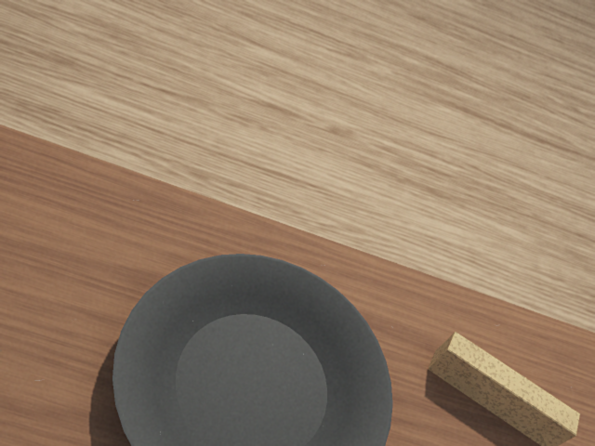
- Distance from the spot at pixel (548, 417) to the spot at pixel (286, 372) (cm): 19.6
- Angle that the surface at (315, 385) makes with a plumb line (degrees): 90
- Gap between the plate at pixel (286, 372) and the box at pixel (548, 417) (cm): 4.9
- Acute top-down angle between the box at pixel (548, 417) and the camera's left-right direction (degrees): 30
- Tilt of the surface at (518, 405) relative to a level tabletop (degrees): 90
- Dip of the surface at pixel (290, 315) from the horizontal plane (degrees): 23
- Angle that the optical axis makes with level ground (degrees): 46
